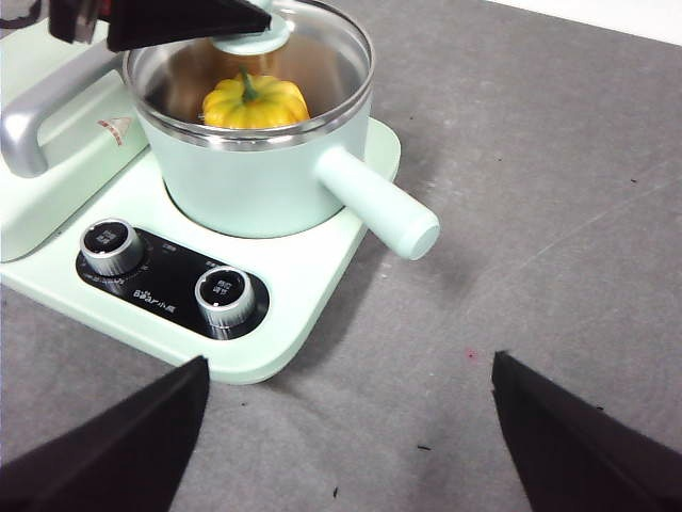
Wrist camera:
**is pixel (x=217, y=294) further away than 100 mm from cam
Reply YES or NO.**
YES

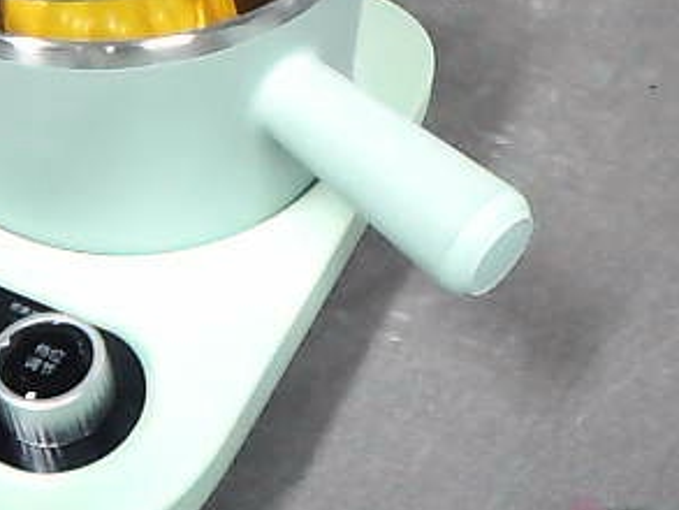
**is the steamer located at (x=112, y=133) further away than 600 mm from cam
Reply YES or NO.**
NO

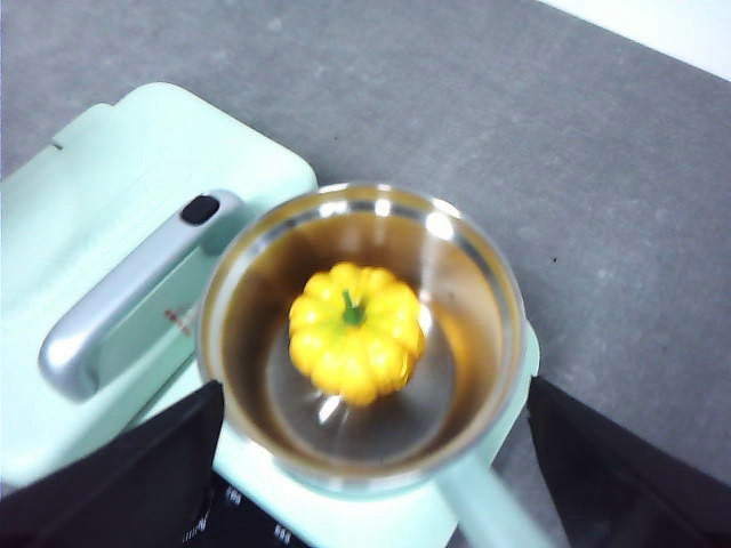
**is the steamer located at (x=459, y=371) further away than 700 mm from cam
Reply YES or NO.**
NO

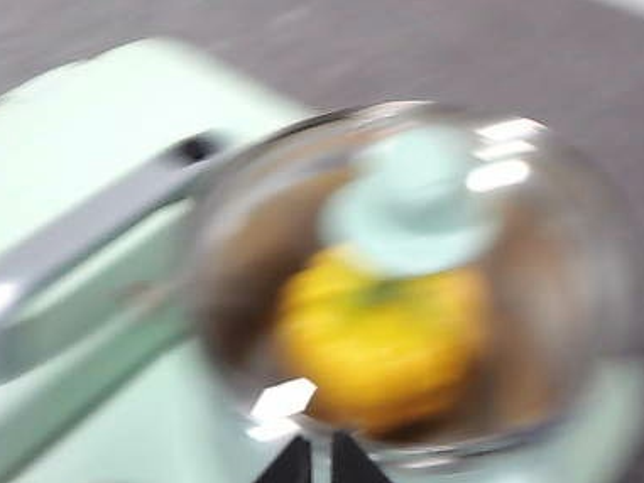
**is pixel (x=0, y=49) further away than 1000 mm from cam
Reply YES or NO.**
NO

